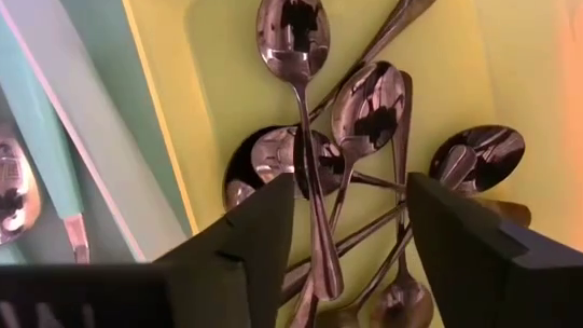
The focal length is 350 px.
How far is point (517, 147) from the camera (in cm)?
19.0
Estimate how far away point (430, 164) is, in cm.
20.7
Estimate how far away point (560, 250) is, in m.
0.06
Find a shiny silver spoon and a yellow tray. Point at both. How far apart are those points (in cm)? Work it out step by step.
Shiny silver spoon: at (10, 188), depth ≈ 16.4 cm
Yellow tray: at (496, 53), depth ≈ 20.7 cm
Offset across the image ≈ 26.0 cm
Depth offset = 20.7 - 16.4 = 4.3 cm
Distance = √(offset across the image² + depth offset²) = √(26.0² + 4.3²) = 26.4 cm
